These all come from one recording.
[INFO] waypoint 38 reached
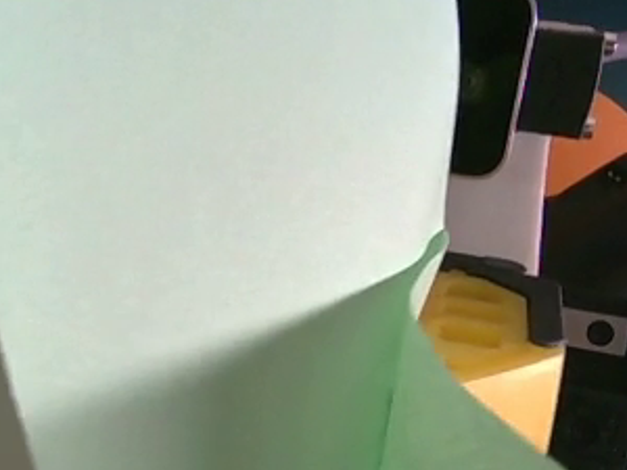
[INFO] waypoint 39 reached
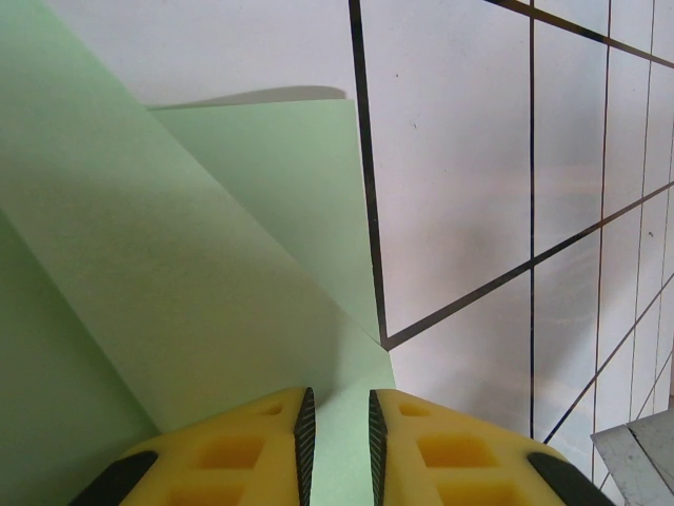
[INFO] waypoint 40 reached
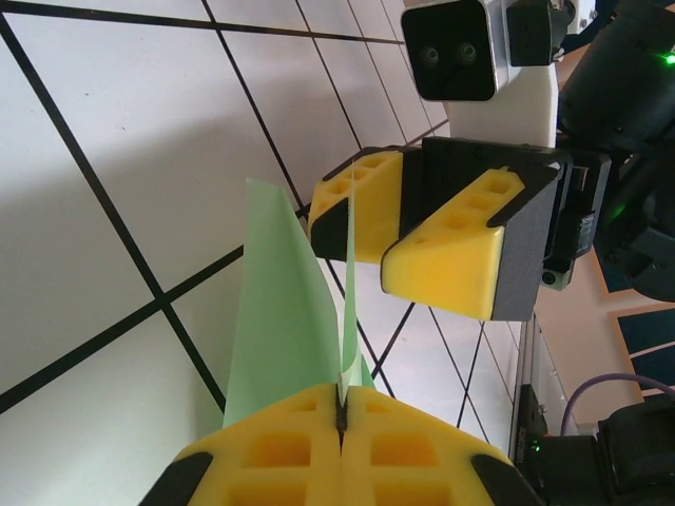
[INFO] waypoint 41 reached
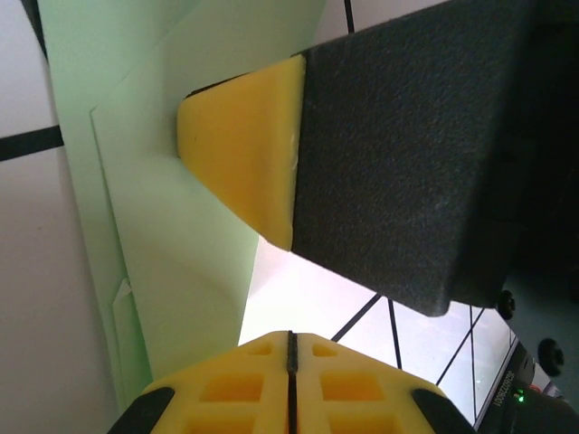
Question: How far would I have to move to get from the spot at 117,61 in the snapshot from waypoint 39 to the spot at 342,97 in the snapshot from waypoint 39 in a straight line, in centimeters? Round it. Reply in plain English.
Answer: Around 5 centimeters, point to point.

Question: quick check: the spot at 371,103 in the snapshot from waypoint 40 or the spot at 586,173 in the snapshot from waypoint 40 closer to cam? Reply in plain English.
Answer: The spot at 586,173 in the snapshot from waypoint 40, it seems.

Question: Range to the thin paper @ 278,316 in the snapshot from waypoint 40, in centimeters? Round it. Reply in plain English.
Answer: Somewhere near 17 centimeters.

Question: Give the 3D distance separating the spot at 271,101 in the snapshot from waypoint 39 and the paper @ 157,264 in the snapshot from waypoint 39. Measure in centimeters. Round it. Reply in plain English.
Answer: 4 centimeters

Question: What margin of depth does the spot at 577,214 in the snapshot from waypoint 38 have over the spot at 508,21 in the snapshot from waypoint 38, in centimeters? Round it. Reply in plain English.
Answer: Depth difference is 8 centimeters.

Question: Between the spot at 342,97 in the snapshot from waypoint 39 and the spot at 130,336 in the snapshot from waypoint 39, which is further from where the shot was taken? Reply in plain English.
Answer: The spot at 342,97 in the snapshot from waypoint 39 is deeper.

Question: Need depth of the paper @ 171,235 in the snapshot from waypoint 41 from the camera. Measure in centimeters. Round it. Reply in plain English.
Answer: 9 centimeters.

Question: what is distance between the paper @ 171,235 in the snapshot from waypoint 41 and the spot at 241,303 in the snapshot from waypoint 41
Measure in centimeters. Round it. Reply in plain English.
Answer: 3 centimeters

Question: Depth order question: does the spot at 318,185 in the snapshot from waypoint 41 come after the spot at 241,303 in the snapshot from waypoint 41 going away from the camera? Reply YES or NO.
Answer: NO

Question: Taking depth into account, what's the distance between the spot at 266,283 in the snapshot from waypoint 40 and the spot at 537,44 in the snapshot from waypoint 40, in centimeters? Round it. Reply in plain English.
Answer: About 14 centimeters, straight-line.

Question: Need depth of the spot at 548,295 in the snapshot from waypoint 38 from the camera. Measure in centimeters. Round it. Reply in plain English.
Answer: It's roughly 17 centimeters from the lens.

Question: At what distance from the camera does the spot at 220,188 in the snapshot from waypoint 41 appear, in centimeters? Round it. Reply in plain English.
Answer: It's roughly 8 centimeters from the lens.

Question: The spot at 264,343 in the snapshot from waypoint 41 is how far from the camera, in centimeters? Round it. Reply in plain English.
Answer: I'd say 8 centimeters.

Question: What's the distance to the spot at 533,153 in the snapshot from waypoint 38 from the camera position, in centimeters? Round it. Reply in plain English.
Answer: 21 centimeters.

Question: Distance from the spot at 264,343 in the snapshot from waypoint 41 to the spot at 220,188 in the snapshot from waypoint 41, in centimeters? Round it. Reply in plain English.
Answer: Approximately 4 centimeters.

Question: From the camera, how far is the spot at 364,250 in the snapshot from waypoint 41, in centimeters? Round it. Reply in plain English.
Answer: Approximately 6 centimeters.

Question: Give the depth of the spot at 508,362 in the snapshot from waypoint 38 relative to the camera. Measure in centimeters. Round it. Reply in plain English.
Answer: It's 13 centimeters away.

